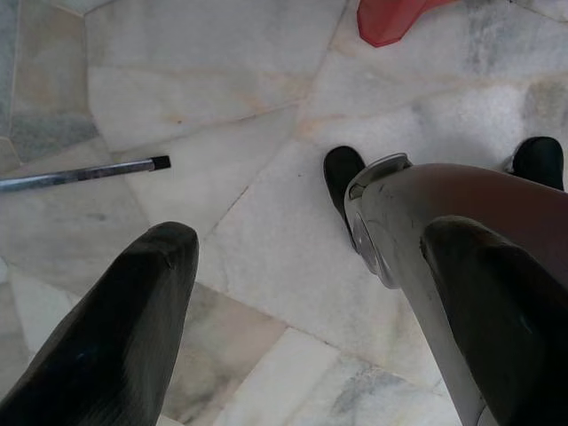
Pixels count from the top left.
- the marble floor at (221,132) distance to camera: 23.6 inches.
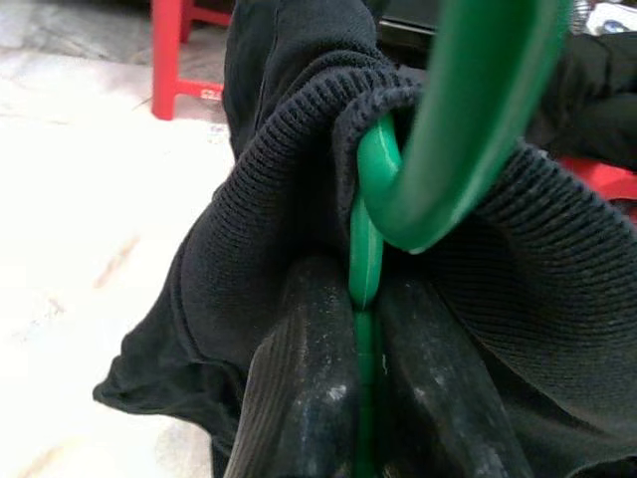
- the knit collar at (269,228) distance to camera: 3.2 inches.
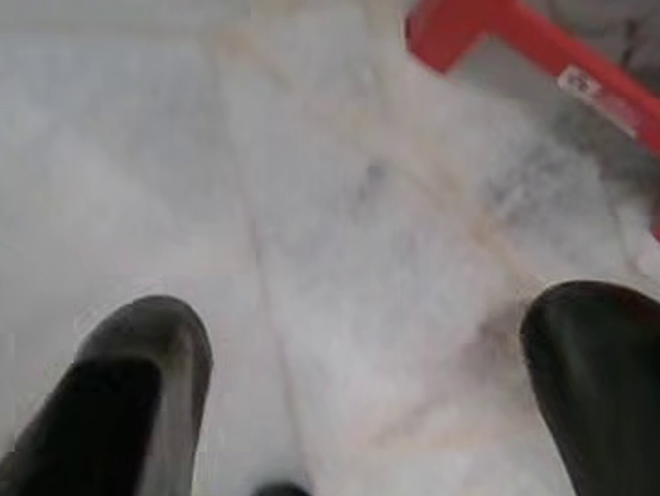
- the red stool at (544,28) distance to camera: 22.5 inches.
